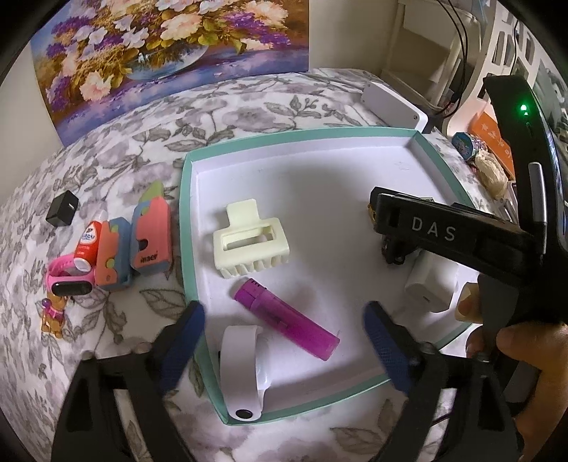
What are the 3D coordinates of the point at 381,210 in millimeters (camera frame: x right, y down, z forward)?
(47, -16, 96)

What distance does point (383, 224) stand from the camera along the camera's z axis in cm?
9.7

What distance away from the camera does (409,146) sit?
24.8cm

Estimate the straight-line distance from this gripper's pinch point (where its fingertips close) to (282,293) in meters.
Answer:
0.03

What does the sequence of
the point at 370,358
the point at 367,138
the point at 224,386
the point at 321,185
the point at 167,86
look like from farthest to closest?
the point at 167,86 > the point at 367,138 > the point at 321,185 > the point at 370,358 > the point at 224,386

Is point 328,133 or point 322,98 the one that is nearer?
point 328,133

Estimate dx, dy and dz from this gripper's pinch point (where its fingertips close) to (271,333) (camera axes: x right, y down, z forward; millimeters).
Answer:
(-8, 30, 19)

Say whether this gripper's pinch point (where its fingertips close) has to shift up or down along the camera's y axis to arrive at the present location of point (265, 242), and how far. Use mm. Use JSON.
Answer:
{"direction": "up", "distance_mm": 36}

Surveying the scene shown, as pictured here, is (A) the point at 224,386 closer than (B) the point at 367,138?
Yes

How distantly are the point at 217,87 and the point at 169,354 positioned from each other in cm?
41.9

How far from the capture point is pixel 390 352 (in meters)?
0.08

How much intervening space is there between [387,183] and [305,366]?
19.9 centimetres

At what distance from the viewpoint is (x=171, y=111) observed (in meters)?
0.28

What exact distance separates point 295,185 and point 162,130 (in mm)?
220

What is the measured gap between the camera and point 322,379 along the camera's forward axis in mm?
136

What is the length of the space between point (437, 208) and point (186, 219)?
16.9cm

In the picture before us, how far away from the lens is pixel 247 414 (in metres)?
0.10

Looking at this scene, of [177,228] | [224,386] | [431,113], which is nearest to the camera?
[224,386]

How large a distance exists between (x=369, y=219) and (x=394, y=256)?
4.5 centimetres

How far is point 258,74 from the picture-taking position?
0.34 metres

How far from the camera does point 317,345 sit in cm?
13.7

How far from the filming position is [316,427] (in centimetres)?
11.9

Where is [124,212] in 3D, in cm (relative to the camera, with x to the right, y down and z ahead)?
(-17.6, -3.5, 19.5)

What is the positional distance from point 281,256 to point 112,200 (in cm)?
22.0

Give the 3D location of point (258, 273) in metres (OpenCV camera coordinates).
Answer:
(-0.019, 0.022, 0.169)

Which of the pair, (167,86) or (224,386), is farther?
(167,86)

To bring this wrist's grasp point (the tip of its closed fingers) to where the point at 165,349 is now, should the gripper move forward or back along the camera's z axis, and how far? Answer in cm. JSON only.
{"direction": "back", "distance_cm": 5.9}
